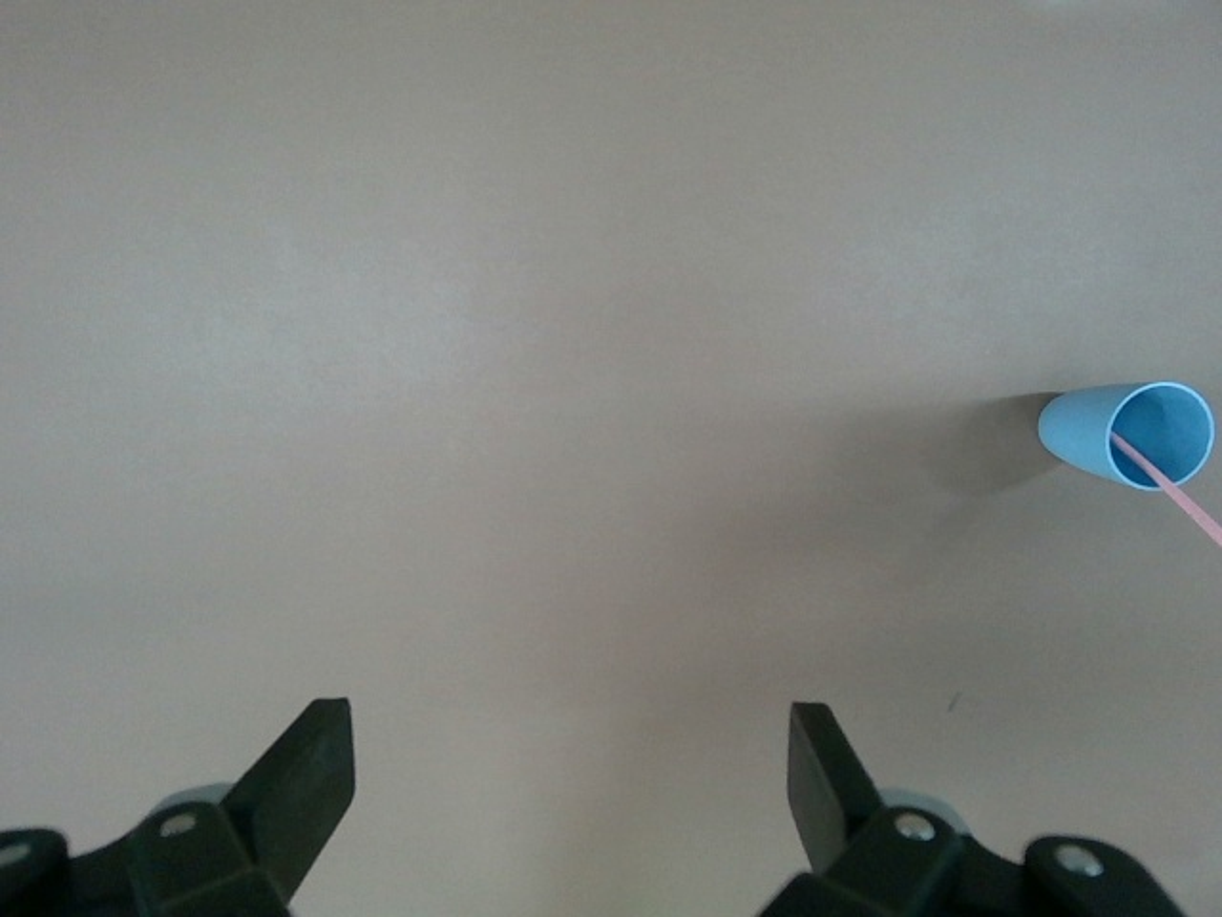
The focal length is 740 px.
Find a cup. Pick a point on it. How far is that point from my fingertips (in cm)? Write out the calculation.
Where the fingertips would meet: pixel (570, 746), depth ≈ 16.4 cm
Cup: pixel (1165, 419), depth ≈ 54.7 cm
Ahead = object depth − fingertip depth = 54.7 − 16.4 = 38.3 cm
Right of the fingertips ≈ 42.0 cm
Down from the fingertips ≈ -9.8 cm
Total distance = √(ahead² + right² + down²) = √(38.3² + 42.0² + (-9.8)²) = 57.7 cm
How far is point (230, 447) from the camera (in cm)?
60.2
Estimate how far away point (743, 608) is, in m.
0.635
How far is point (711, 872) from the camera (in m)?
0.671
